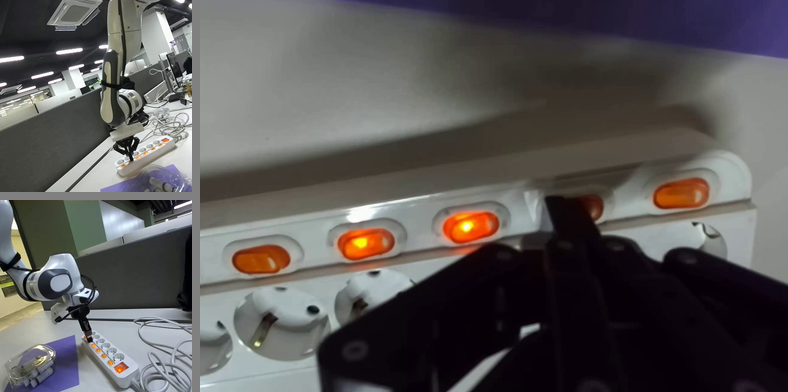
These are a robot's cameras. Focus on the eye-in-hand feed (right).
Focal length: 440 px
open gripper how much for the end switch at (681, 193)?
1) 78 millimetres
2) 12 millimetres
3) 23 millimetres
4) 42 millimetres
2) 12 millimetres
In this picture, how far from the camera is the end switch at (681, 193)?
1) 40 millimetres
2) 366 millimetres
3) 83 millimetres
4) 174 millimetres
4) 174 millimetres
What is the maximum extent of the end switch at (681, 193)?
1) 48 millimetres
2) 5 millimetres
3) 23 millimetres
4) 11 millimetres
3) 23 millimetres
